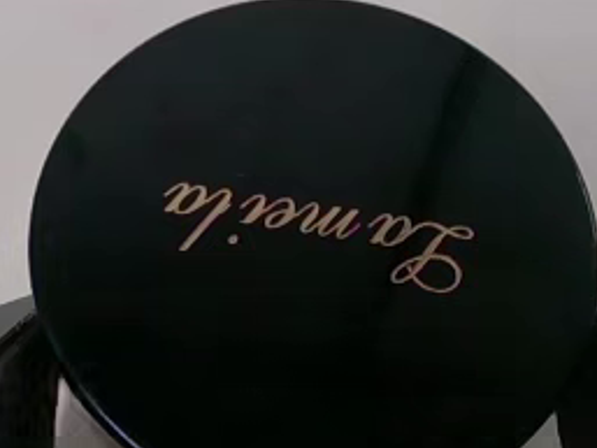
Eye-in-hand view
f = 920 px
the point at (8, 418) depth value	7.2 cm
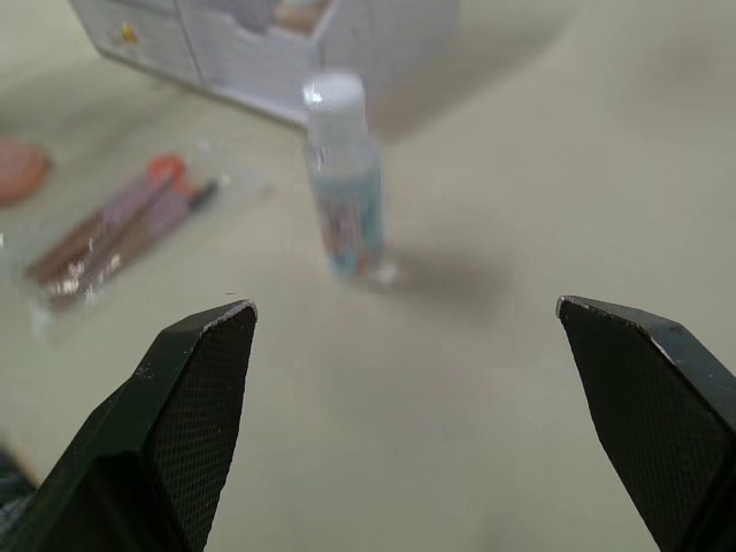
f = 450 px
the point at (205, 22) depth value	31.4 cm
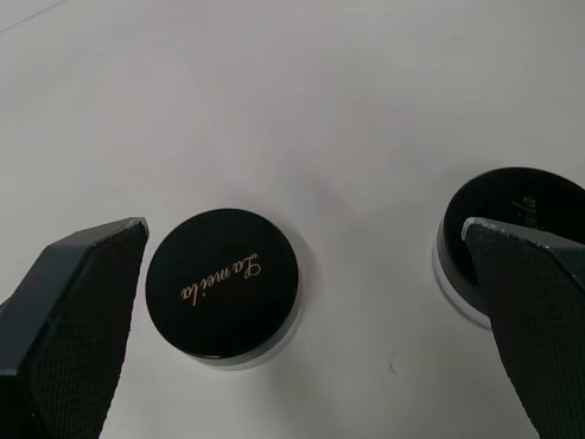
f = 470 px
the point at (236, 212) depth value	16.5 cm
